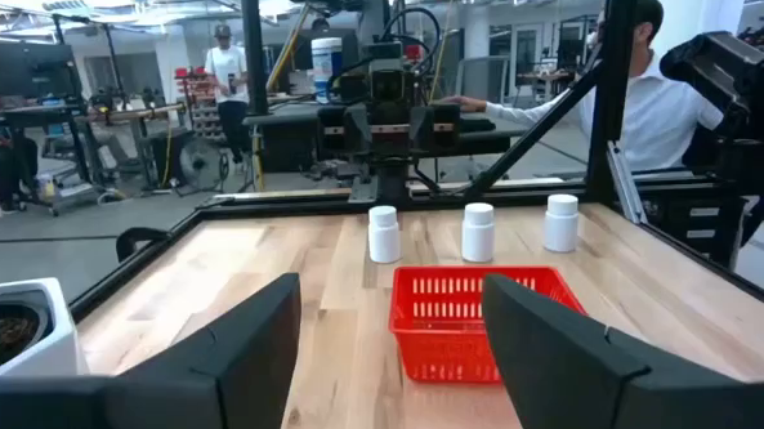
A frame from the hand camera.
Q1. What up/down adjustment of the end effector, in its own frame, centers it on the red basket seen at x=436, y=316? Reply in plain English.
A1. The up/down move of the end effector in its own frame that lines it up with the red basket seen at x=436, y=316 is 0.204 metres down.

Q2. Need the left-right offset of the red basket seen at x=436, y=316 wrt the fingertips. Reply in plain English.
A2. Relative to the jaws, the side-to-side position of the red basket seen at x=436, y=316 is 0.079 metres to the right.

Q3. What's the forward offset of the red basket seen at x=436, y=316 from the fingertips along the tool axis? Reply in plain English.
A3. Moving straight along its axis, the tool tip reaches the level of the red basket seen at x=436, y=316 after 0.305 metres.

